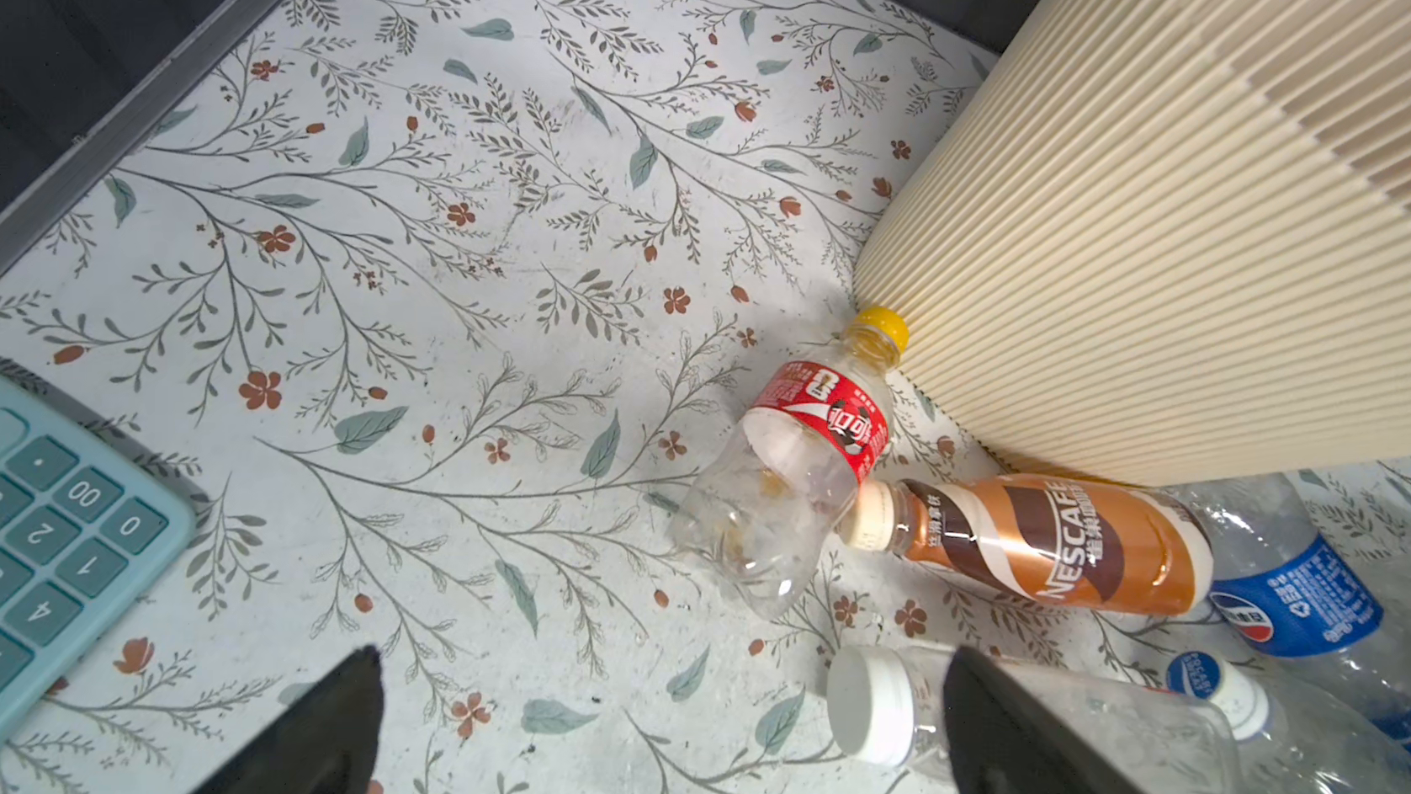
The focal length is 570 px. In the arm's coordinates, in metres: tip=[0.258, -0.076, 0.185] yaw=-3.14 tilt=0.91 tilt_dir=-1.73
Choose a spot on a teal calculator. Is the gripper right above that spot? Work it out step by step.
Teal calculator: at (17, 532)
Spot straight below the gripper: (571, 655)
Gap right in the picture ≈ -0.207 m
Gap up in the picture ≈ 0.040 m
Picture right, in the arm's axes = (cos(yaw), sin(yaw)) = (cos(-3.14), sin(-3.14)) = (-1.000, -0.002)
Picture up, in the arm's axes = (-sin(yaw), cos(yaw)) = (0.002, -1.000)
Move = gap right × picture right + gap up × picture up = -0.207 × (-1.000, -0.002) + 0.040 × (0.002, -1.000) = (0.207, -0.040) m
New position = tip + move = (0.258, -0.076) + (0.207, -0.040) = (0.465, -0.116) m
Length of the move = √(0.207² + (-0.040)²) = 0.211 m
Lined up (within 0.02 m)? 0.211 ≥ 0.02, so no
